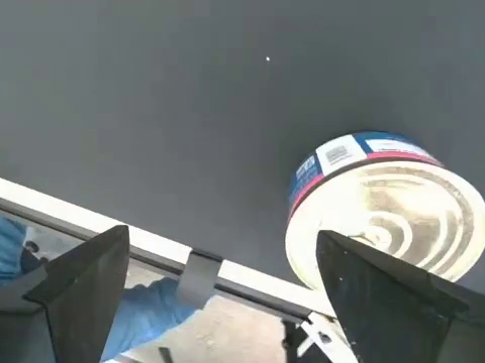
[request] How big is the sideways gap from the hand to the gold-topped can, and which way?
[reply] 8 centimetres to the right
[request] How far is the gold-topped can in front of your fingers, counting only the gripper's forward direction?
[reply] approx. 4 centimetres
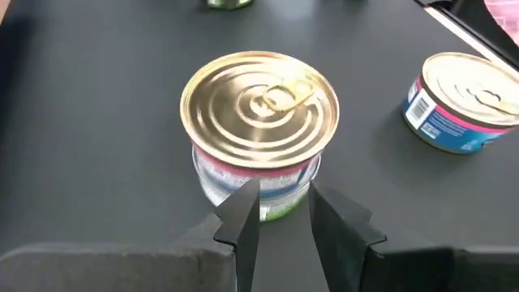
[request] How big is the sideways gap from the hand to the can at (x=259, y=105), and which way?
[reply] 1 centimetre to the left
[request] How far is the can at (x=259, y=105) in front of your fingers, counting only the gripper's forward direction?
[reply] approx. 5 centimetres
